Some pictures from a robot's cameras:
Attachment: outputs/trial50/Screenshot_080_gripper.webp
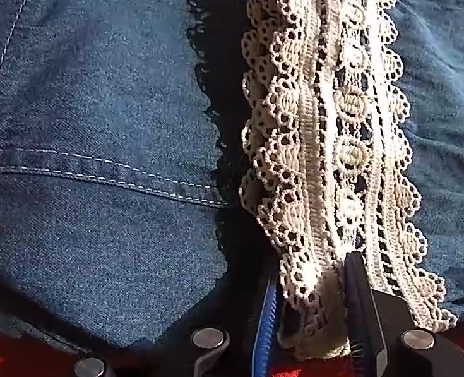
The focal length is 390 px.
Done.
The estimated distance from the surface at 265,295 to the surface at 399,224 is 6.5 centimeters.
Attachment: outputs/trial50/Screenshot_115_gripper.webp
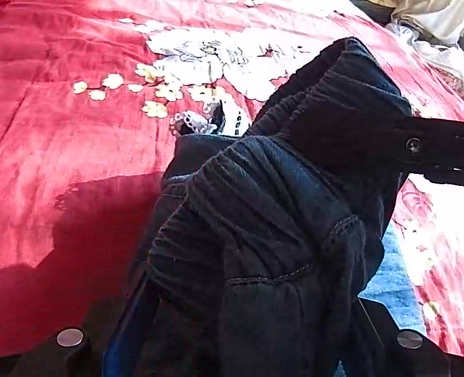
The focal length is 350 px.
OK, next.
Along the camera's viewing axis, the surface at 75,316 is 17.4 centimeters out.
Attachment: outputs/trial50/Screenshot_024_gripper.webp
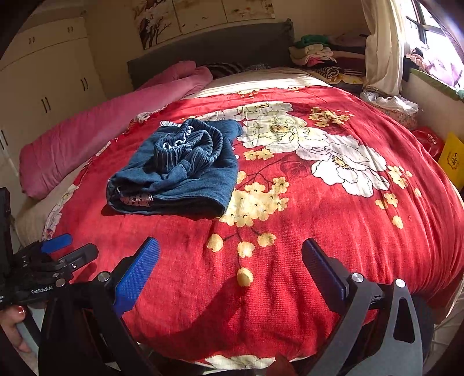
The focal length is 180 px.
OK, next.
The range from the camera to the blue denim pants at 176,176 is 20.8 centimeters.
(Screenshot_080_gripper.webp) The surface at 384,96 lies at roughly 14.2 centimeters from the camera.
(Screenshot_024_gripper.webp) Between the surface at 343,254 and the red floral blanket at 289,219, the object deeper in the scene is the red floral blanket at 289,219.
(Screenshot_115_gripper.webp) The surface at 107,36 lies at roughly 37.1 centimeters from the camera.
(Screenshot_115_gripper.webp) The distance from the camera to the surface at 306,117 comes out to 10.6 centimeters.
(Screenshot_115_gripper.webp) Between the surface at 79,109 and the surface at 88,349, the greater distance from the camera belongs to the surface at 79,109.
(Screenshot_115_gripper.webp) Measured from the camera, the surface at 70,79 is 30.7 centimeters away.
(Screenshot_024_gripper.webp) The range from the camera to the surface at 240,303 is 13.1 centimeters.
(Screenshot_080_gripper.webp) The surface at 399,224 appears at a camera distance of 13.2 centimeters.
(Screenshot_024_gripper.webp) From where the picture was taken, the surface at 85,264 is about 12.3 centimeters away.
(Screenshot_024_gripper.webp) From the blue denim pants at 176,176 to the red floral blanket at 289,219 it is 13.8 centimeters.
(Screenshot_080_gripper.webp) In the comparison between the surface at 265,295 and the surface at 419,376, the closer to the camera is the surface at 419,376.
